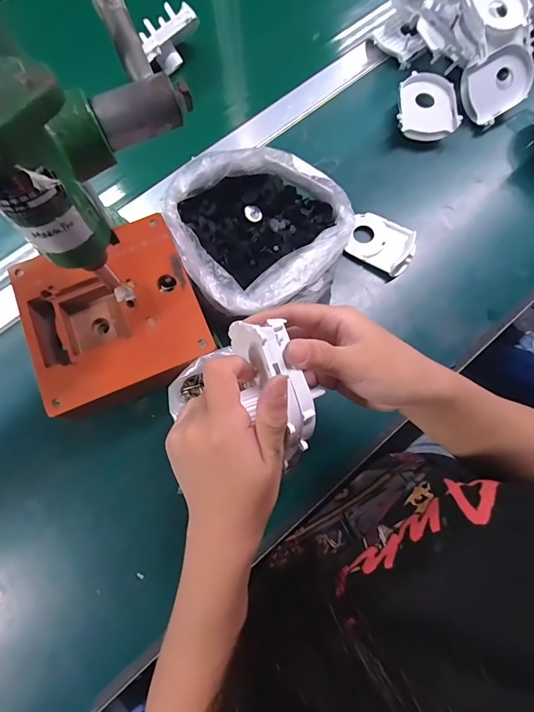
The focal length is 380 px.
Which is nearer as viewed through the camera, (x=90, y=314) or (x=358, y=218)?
(x=90, y=314)

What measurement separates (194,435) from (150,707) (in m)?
0.206

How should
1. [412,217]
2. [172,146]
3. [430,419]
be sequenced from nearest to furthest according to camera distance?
[430,419]
[412,217]
[172,146]

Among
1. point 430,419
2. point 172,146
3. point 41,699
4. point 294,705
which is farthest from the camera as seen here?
point 172,146

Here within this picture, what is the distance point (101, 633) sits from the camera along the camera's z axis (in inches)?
13.31

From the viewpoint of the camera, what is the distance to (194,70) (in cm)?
88.3

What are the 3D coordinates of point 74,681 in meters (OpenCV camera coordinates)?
(-0.166, 0.279, 0.329)

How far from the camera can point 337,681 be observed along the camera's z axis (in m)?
0.193

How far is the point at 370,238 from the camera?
432mm

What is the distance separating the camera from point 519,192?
458mm

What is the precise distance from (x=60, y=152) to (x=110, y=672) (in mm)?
402

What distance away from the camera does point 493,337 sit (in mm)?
405

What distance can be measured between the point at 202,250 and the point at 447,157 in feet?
1.095

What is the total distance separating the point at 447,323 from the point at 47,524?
0.449 meters

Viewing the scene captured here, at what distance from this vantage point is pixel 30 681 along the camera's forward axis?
33.0 cm

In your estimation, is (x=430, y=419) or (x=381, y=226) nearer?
(x=430, y=419)

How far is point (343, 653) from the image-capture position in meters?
0.203

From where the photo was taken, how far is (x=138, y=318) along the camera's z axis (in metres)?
0.342

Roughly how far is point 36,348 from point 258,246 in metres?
0.239

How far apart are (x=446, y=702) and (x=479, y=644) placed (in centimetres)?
3.0

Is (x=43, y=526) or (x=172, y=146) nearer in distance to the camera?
(x=43, y=526)

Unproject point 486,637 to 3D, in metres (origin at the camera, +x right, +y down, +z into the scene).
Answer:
(0.106, 0.136, 0.186)

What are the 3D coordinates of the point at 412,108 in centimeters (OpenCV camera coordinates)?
(17.4, -29.5, 45.6)
